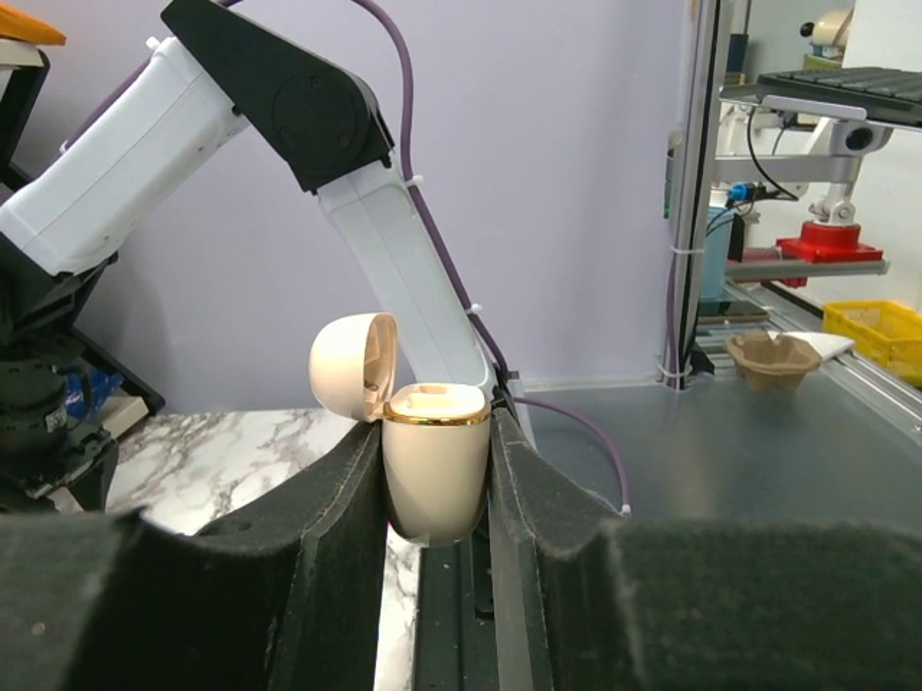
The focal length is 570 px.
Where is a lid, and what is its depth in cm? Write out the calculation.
Pixel: (353, 351)
Opposite edges: (352, 315), (352, 418)
Span in pixels = 418 − 315 = 103 px
True span ≈ 2.4 cm
Distance = focal length × true span / span in pixels = 570 × 2.4 / 103 = 13.3 cm
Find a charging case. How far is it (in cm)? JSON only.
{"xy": [437, 423], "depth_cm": 12.0}
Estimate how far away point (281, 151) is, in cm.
34.0
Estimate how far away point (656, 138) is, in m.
0.67
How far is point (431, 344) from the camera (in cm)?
41.3
